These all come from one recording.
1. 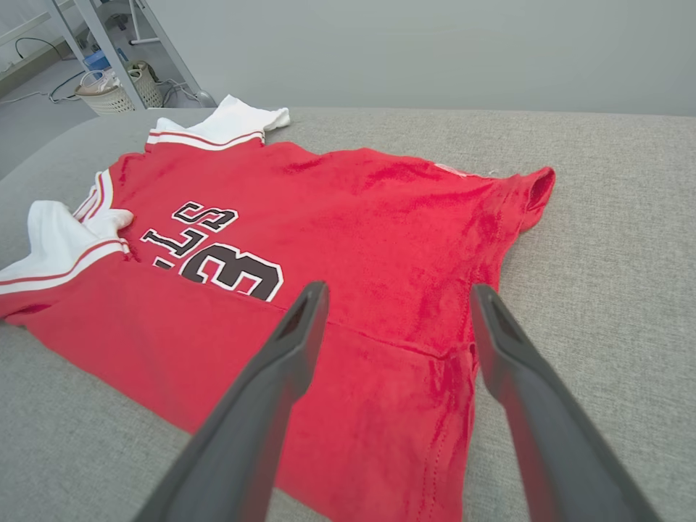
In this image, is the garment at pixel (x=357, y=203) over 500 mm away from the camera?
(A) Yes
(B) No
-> B
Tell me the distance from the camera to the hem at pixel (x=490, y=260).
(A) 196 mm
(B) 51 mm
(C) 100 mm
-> A
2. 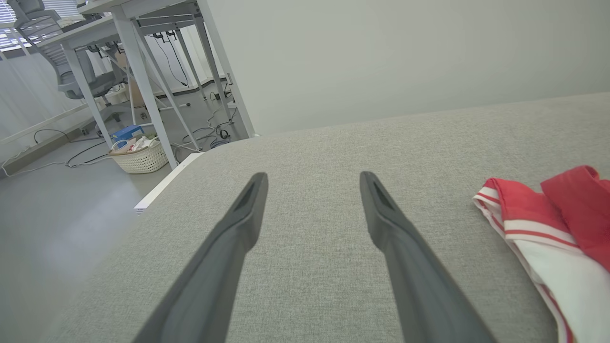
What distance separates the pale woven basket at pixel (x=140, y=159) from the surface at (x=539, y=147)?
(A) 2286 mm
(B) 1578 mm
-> B
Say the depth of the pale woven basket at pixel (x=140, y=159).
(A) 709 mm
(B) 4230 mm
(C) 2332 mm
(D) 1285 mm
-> D
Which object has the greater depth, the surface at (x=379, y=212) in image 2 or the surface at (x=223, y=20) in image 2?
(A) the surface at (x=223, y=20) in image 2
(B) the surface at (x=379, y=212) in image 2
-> A
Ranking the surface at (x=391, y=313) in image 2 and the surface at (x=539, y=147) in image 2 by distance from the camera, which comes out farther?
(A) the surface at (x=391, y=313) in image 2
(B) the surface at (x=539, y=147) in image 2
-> B
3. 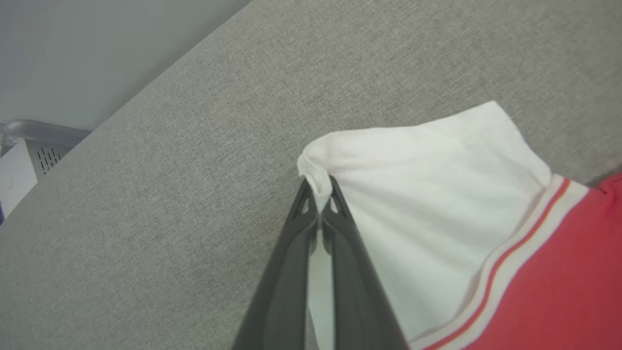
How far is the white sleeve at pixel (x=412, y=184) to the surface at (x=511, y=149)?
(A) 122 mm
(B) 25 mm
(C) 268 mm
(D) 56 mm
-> D
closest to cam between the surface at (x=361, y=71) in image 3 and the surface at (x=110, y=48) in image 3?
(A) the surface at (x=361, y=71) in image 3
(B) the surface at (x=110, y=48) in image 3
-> A
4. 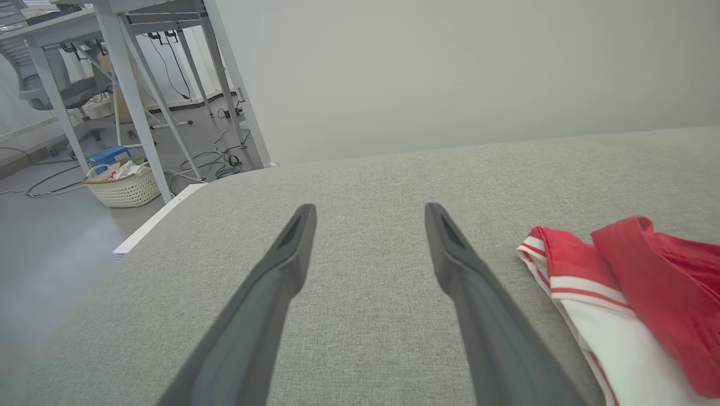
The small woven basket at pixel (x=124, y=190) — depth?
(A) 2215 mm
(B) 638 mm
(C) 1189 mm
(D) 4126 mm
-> C
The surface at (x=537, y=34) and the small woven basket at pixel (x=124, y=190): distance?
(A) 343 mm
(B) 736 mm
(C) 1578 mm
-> C
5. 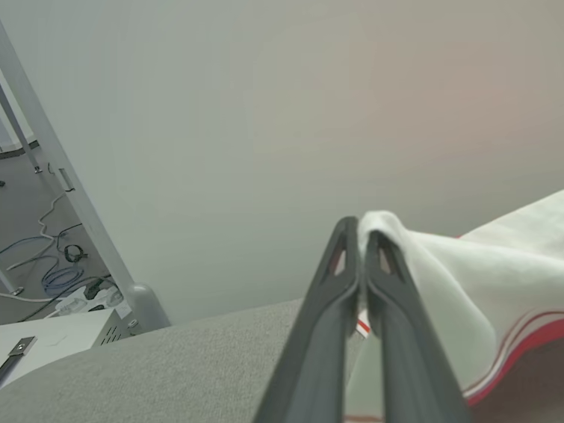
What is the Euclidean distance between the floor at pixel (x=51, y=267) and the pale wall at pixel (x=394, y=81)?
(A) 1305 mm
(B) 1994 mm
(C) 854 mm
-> A
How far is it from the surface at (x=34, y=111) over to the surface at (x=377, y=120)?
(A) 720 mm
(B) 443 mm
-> B
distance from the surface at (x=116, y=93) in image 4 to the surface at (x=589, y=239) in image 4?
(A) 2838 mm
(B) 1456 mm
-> A
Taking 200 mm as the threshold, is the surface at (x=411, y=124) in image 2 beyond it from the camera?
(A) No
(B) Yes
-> B
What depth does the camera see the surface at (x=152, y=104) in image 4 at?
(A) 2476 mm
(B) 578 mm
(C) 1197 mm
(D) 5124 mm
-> A
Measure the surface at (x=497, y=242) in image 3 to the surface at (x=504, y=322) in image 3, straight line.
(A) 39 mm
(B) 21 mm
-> A
